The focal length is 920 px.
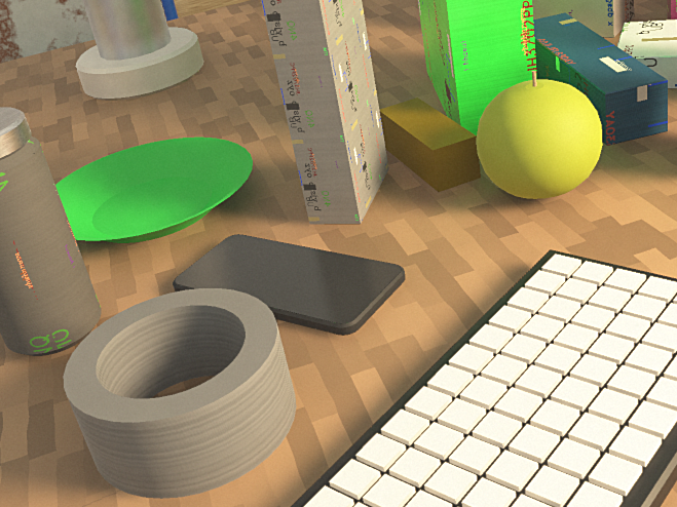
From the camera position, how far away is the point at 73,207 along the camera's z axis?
71.5 cm

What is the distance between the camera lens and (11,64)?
1.147 m

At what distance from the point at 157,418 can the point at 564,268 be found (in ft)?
0.791

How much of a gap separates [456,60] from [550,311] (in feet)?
0.820

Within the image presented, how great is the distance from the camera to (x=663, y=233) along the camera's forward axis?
55.9cm

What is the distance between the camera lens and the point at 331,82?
1.914 feet

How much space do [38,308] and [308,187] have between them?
0.196m

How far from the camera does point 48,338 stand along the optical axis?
0.550m

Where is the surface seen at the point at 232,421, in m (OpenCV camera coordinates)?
(-0.049, 0.078, 0.427)

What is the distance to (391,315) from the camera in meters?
0.535

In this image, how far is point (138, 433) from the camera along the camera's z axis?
1.368 ft

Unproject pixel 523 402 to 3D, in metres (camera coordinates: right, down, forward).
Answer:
(0.086, 0.069, 0.426)

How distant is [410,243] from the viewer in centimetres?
60.1

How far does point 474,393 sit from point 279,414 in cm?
9.6

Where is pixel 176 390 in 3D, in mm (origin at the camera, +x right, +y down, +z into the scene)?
(-90, 76, 509)

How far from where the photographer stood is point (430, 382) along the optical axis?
45.0 centimetres
